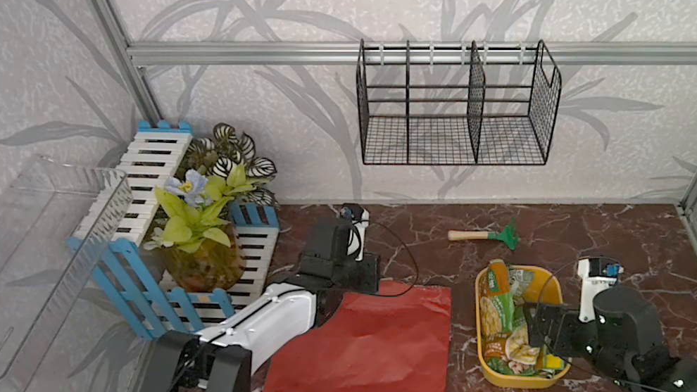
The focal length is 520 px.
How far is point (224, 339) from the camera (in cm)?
52.7
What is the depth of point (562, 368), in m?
0.885
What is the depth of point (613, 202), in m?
1.278
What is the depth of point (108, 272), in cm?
84.6
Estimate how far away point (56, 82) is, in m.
0.812
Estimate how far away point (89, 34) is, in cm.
88.3
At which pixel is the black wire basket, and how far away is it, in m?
(419, 103), 1.061 m
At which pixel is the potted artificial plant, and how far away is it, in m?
(201, 234), 0.850 m
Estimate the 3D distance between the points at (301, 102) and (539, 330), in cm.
68.0
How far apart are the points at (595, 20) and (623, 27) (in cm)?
5.7
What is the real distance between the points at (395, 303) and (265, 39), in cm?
54.8
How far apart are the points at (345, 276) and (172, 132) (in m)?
0.470
